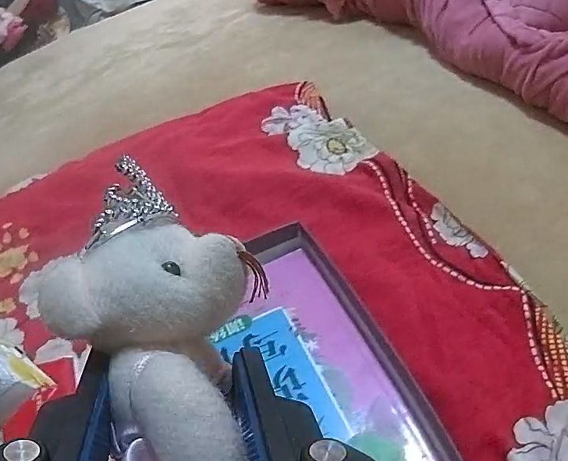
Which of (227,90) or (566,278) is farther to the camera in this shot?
(227,90)

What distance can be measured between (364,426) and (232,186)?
34.9cm

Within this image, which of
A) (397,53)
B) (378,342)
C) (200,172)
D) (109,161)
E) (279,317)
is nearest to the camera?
(378,342)

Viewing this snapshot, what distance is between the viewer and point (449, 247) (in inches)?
17.81

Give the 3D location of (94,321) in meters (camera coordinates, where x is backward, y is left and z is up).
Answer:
(-0.098, 0.041, -0.020)

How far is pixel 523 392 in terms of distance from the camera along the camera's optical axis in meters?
0.329

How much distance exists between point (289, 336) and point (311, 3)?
3.089 ft

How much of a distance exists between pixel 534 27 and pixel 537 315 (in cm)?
44.2

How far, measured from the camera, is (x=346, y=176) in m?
0.554

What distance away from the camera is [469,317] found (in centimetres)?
39.6

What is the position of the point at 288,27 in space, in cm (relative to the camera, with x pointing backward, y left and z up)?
(-105.8, -2.5, 47.0)

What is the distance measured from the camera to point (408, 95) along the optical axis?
710 mm

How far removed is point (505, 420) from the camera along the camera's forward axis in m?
0.317

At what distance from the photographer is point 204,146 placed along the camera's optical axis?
0.689 meters

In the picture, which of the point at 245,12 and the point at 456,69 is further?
the point at 245,12

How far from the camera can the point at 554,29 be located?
57.0cm

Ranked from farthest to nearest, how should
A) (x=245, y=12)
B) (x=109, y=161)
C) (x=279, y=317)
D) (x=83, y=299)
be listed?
(x=245, y=12) > (x=109, y=161) > (x=279, y=317) > (x=83, y=299)

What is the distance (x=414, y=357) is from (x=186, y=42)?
1.038 m

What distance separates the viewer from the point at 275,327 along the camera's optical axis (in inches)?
17.21

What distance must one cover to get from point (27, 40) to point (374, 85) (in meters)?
1.670

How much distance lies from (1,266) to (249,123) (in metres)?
0.429

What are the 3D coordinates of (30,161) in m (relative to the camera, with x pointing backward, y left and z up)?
(-0.855, 0.498, 0.142)

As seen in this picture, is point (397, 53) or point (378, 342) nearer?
point (378, 342)
